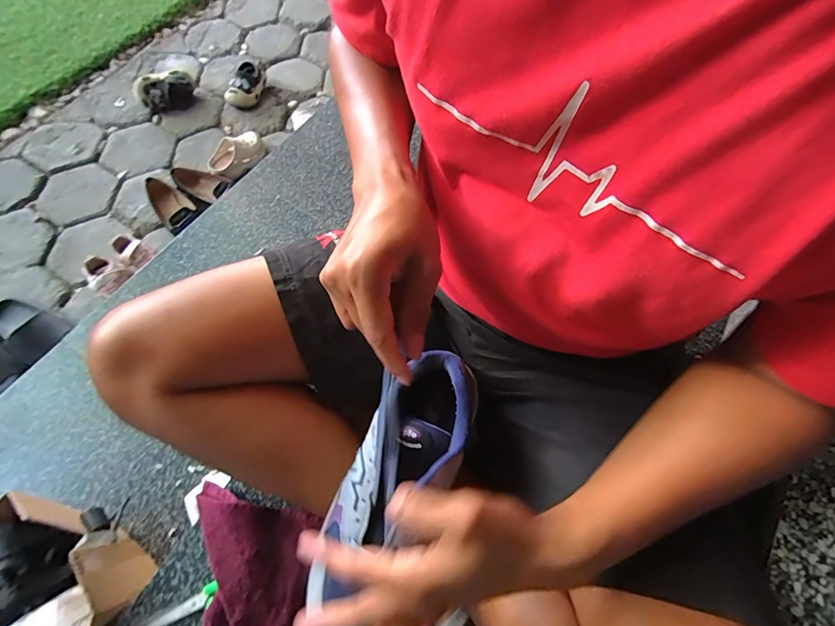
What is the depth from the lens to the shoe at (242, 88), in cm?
121.9
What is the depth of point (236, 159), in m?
1.09
